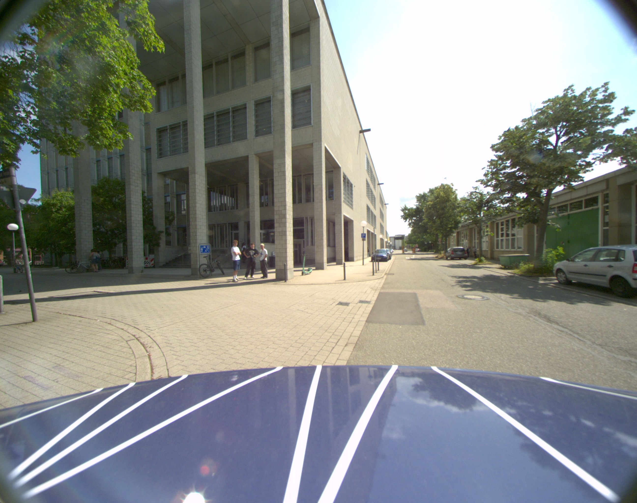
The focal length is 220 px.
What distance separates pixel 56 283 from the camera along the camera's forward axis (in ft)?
36.8

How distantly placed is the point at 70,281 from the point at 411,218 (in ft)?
232

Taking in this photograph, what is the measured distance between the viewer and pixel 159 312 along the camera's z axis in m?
5.72

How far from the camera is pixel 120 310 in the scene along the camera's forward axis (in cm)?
587

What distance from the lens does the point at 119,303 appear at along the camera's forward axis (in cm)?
664

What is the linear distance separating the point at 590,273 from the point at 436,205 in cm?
2760

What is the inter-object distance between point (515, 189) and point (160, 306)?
1687 centimetres

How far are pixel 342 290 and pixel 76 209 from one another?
1997cm

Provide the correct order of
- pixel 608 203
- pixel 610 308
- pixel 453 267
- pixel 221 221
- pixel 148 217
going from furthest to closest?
pixel 221 221 > pixel 148 217 > pixel 453 267 > pixel 608 203 > pixel 610 308

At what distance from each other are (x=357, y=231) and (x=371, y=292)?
67.5 ft

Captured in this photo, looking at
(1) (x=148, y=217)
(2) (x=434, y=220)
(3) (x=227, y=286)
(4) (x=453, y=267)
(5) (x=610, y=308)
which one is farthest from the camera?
(2) (x=434, y=220)

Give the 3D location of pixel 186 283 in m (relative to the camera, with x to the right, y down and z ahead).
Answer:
(-6.31, 1.42, 10.60)

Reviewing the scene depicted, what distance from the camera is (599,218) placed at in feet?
39.0

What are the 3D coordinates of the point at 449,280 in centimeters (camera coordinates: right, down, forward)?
(638, 130, 1103)

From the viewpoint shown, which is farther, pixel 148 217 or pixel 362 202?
pixel 362 202

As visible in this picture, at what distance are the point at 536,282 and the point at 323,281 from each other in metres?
9.49

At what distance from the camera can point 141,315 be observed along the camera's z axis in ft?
17.6

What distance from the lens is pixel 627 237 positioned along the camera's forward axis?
10359mm

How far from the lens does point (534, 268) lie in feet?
36.9

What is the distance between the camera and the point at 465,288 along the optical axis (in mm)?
8805

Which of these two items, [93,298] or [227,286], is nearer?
[93,298]

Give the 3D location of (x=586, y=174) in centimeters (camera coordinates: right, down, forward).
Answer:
(1169, -350, 982)

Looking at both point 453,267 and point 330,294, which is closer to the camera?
point 330,294
